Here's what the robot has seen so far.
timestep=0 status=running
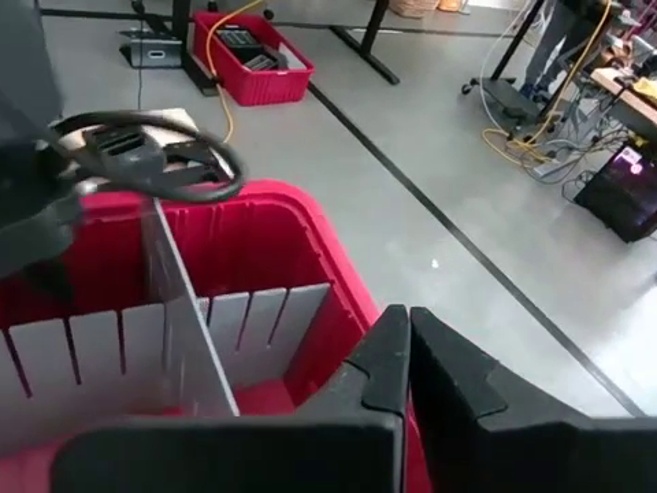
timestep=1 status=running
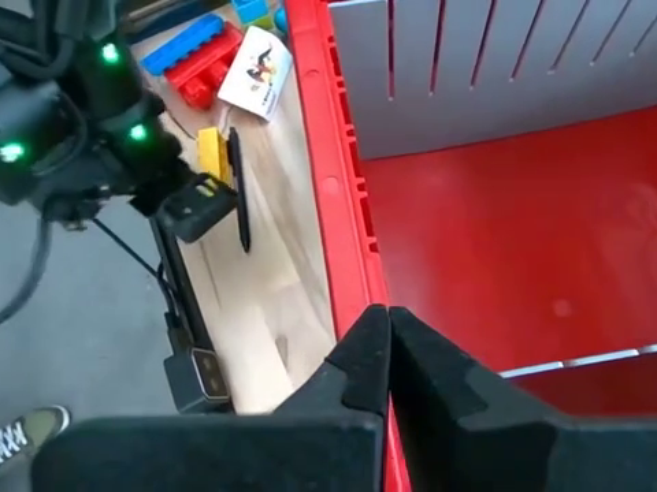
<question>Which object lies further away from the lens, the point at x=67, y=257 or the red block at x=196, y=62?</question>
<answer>point at x=67, y=257</answer>
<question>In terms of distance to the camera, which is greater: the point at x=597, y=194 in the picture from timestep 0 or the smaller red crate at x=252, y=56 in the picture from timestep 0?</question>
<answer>point at x=597, y=194 in the picture from timestep 0</answer>
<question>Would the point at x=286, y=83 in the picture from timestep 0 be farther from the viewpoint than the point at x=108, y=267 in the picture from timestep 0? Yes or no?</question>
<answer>yes</answer>
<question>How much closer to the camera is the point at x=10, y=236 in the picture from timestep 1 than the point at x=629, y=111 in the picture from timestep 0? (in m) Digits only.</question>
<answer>1.13</answer>
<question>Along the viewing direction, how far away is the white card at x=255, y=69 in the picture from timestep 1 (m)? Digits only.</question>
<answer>0.45</answer>
